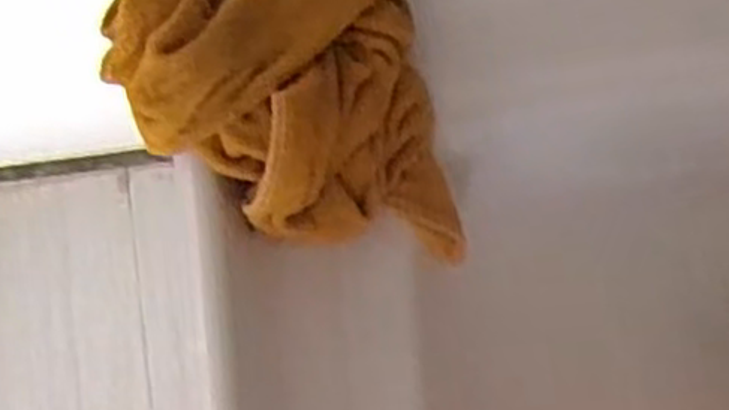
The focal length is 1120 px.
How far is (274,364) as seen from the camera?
0.437 metres

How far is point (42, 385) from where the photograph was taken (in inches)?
47.71

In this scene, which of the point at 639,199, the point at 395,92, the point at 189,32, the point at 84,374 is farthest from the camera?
the point at 84,374

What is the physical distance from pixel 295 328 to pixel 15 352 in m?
0.881

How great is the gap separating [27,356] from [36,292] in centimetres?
7.2

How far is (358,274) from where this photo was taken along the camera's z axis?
45.9cm

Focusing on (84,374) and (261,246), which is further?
(84,374)

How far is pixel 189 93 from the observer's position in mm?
403

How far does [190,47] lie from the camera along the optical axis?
15.63 inches

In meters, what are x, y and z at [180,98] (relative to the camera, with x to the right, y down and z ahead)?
(-0.066, -0.038, 0.405)

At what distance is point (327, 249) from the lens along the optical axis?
45.0 cm

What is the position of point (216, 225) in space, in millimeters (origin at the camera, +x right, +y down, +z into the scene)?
(-56, 8, 423)

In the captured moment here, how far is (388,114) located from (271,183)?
62 mm

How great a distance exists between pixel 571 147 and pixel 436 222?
0.290ft

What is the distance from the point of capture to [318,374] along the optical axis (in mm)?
450

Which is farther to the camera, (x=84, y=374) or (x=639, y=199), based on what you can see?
(x=84, y=374)

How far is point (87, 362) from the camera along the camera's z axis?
122.5cm

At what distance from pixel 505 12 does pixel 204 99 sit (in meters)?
0.140

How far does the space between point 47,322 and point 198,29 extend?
2.928 ft

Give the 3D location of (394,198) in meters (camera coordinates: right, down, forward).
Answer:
(0.012, -0.003, 0.463)

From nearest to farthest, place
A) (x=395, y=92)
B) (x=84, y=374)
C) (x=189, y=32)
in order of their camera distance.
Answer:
(x=189, y=32), (x=395, y=92), (x=84, y=374)

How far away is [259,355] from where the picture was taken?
0.432m

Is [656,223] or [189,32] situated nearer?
[189,32]
